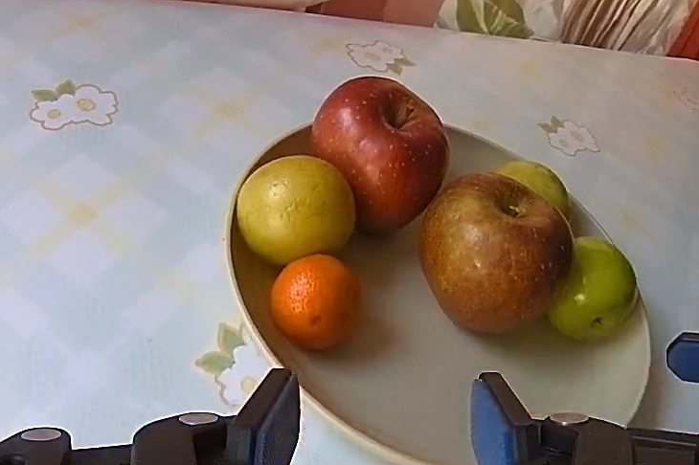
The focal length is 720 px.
The small orange at x=314, y=298 is the target; the vertical direction the beige plate at x=394, y=384 needs to travel in the image is up.
Vertical direction in the photo, the beige plate at x=394, y=384 to the red apple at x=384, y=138: up.
